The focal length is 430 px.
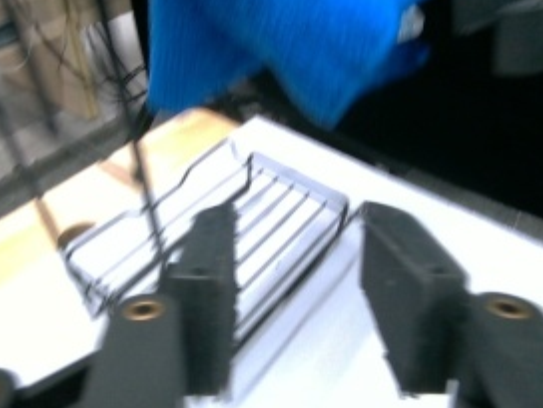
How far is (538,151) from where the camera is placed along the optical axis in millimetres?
1115

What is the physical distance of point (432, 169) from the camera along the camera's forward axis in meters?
1.316

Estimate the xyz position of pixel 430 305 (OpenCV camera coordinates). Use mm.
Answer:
(26, 17, 72)

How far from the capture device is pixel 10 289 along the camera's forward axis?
0.341 metres

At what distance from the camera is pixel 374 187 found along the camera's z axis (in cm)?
45.9

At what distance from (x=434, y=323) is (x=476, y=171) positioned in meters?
1.295

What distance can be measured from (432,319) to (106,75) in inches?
69.95

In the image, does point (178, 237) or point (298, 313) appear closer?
point (298, 313)

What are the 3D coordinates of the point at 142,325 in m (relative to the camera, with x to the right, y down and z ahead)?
(-0.020, 0.018, 0.065)

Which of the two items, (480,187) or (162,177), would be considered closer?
(162,177)

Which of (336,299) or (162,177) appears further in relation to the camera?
(162,177)

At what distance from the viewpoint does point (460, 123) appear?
118.2cm

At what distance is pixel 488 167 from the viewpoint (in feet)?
3.979

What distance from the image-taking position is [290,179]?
427mm

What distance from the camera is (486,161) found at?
3.952ft

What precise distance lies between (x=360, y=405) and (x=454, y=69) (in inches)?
40.03

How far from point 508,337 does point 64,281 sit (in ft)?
1.168
